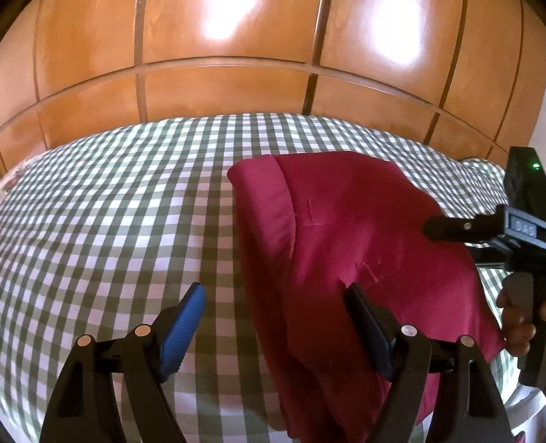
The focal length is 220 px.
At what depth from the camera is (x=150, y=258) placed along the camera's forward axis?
18.7 centimetres

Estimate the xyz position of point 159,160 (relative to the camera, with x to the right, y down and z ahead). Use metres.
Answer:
(-0.181, -0.098, 0.316)

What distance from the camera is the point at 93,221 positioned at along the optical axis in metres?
0.209

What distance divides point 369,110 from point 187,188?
0.480 m

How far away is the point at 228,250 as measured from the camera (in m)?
0.209

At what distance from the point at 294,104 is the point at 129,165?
37.6 cm

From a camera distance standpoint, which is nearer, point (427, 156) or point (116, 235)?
point (116, 235)

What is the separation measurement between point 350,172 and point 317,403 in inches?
7.74

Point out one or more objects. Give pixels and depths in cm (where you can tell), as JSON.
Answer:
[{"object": "dark red cloth", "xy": [349, 233], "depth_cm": 15.1}, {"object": "checked bed", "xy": [95, 205], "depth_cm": 22.9}, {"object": "small display", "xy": [525, 226]}, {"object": "wooden wardrobe", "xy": [240, 78], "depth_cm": 41.8}]

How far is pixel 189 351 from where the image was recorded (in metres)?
0.130

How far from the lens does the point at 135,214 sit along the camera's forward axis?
0.746 feet

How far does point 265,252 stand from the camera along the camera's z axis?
142 millimetres

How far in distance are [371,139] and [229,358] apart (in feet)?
1.593

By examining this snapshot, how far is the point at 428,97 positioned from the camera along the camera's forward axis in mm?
443

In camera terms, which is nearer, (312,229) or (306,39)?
(312,229)

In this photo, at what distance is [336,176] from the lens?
0.662 feet

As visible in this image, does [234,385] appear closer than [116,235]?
Yes

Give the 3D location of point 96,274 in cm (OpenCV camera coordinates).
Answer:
(-17.4, 4.9, 16.4)
